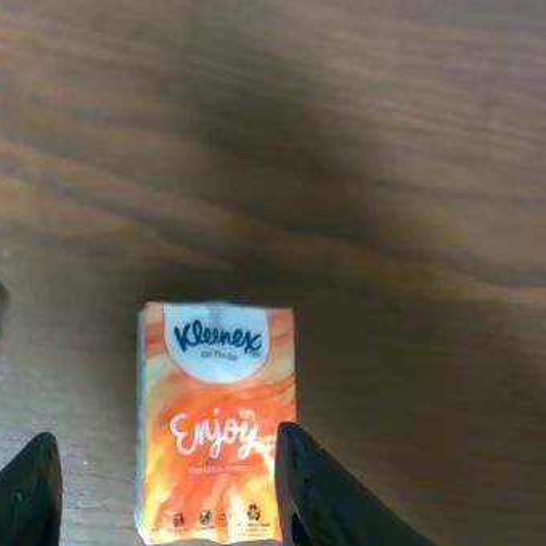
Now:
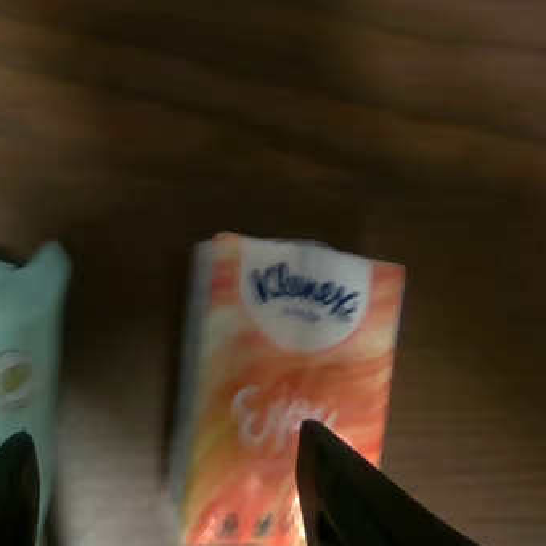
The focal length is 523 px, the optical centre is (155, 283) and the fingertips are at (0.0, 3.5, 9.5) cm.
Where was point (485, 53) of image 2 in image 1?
[340, 184]
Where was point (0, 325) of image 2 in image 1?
out of view
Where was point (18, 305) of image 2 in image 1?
out of view
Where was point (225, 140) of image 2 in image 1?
[129, 230]
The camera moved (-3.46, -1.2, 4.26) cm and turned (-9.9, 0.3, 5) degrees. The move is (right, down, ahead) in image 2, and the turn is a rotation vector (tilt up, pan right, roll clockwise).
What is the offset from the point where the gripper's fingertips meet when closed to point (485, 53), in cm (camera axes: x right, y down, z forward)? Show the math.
Same point in image 1: (340, 184)
Lens distortion: small
Without the rotation = (340, 184) rotated by (9.9, -0.3, -5) degrees = (333, 70)
Disparity in x = 333 − 485 = -152 px
Pixels from centre = 333 − 155 = 178 px
Depth = (focal length × move right − pixels from centre × move ahead) ÷ disparity = (523 × (-3.46) − 178 × 4.26) ÷ (-152) = (-1809.58 − 758.28) ÷ (-152) = -2567.86 ÷ (-152) = 16.9 cm
Right of the camera ≈ 10.8 cm
Down from the camera ≈ -7.5 cm
From the fingertips = (right, down, depth) − fingertips = (10.8, -7.5, 16.9) − (0.0, 3.5, 9.5) = (10.8, -11.0, 7.4) cm
If I closed now, would that point be between the fingertips? no
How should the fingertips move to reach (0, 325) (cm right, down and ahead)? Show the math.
Same point in image 1: out of view, so can't triangulate
Depth ≈ 11.6 cm
Right of the camera = (x − centre x) × depth ÷ focal length = (0 − 155) × 11.6 ÷ 523 = -3.4 cm
Down from the camera = (y − centre y) × depth ÷ focal length = (325 − 283) × 11.6 ÷ 523 = 0.9 cm
From the fingertips = (right, down, depth) − fingertips = (-3.4, 0.9, 11.6) − (0.0, 3.5, 9.5) = (-3.4, -2.6, 2.1) cm
If I closed now, would that point be between the fingertips? no
